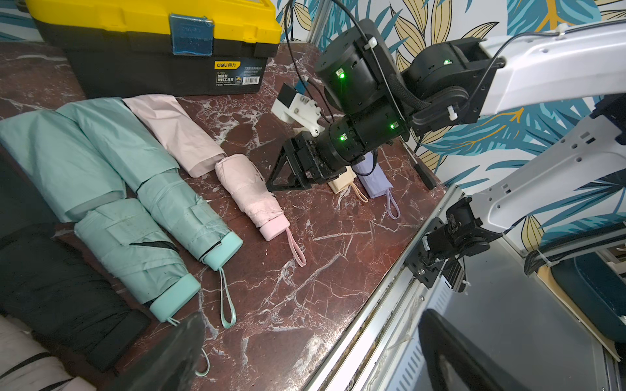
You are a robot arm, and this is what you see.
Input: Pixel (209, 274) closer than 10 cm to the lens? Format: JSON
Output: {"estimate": false}
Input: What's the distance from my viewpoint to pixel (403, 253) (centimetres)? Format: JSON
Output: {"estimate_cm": 50}
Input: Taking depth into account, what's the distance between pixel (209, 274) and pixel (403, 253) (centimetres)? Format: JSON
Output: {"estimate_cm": 40}
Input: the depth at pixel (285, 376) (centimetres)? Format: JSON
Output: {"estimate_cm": 30}
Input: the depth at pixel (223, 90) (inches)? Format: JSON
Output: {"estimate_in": 20}
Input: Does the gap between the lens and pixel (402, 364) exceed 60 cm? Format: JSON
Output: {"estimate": false}
